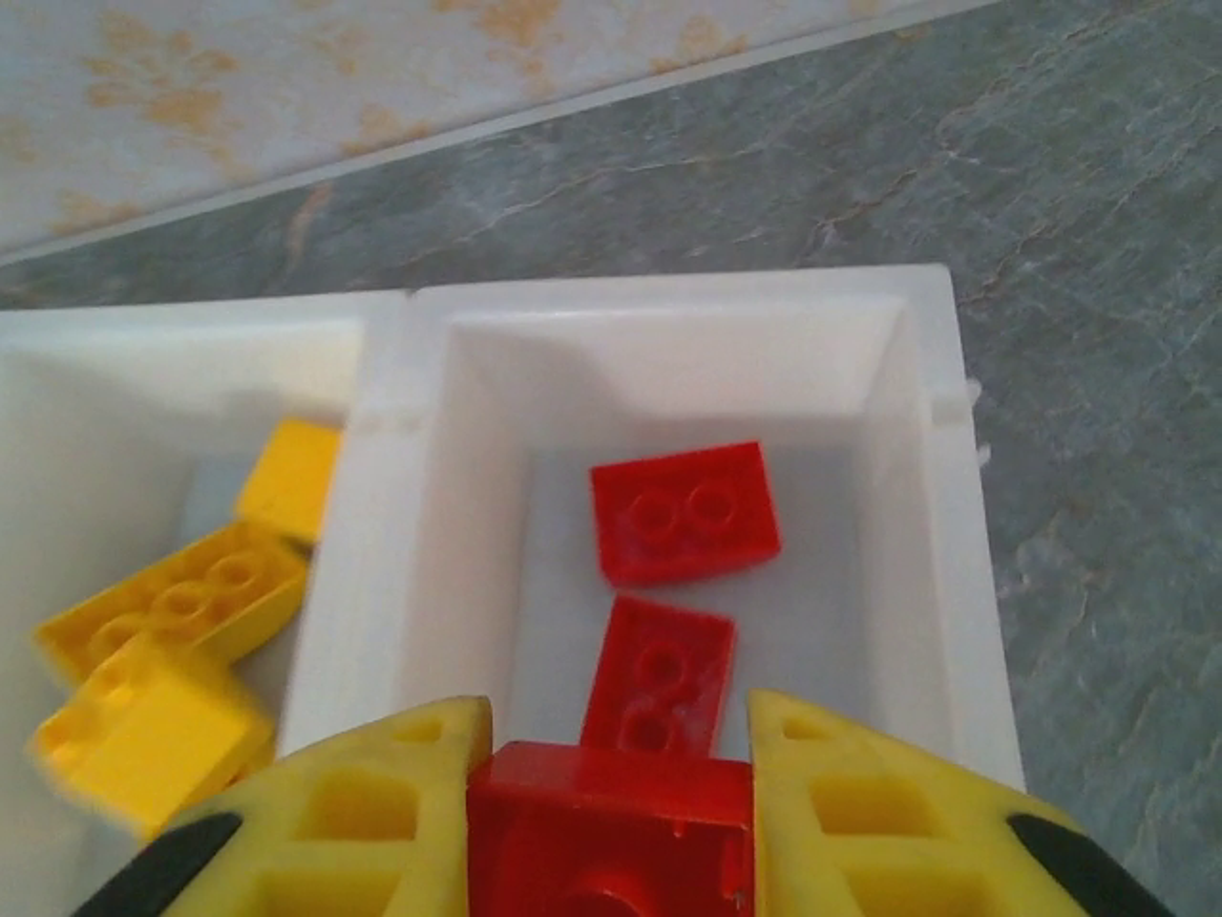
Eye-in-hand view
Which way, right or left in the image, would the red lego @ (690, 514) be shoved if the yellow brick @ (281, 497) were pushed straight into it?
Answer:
right
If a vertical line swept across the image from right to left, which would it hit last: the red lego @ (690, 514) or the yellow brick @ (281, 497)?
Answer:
the yellow brick
